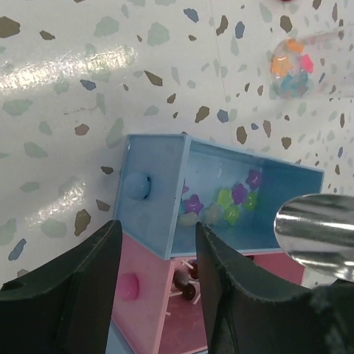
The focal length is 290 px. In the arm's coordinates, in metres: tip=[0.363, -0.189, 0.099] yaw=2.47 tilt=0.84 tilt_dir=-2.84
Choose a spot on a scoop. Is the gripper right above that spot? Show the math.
Scoop: at (338, 236)
Spot straight below the gripper: (101, 194)
Gap right in the image: about 0.132 m
Gap up in the image: about -0.025 m
Image right, in the arm's axes = (cos(yaw), sin(yaw)) = (cos(2.47), sin(2.47)) = (-0.783, 0.622)
Image up, in the arm's axes = (-sin(yaw), cos(yaw)) = (-0.622, -0.783)
Move = gap right * image right + gap up * image up = 0.132 * (-0.783, 0.622) + (-0.025) * (-0.622, -0.783) = (-0.088, 0.102) m
Goal = tip + move = (0.363, -0.189) + (-0.088, 0.102) = (0.275, -0.087) m
Distance to move = sqrt((-0.088)^2 + 0.102^2) = 0.135 m
Lined up (within 0.02 m)? 0.135 >= 0.02, so no
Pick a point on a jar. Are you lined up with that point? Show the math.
Jar: at (316, 63)
Spot straight below the gripper: (101, 194)
Gap right in the image: about 0.194 m
Gap up in the image: about 0.111 m
Image right, in the arm's axes = (cos(yaw), sin(yaw)) = (cos(2.47), sin(2.47)) = (-0.783, 0.622)
Image up, in the arm's axes = (-sin(yaw), cos(yaw)) = (-0.622, -0.783)
Move = gap right * image right + gap up * image up = 0.194 * (-0.783, 0.622) + 0.111 * (-0.622, -0.783) = (-0.221, 0.034) m
Goal = tip + move = (0.363, -0.189) + (-0.221, 0.034) = (0.142, -0.155) m
Distance to move = sqrt((-0.221)^2 + 0.034^2) = 0.224 m
Lined up (within 0.02 m)? 0.224 >= 0.02, so no
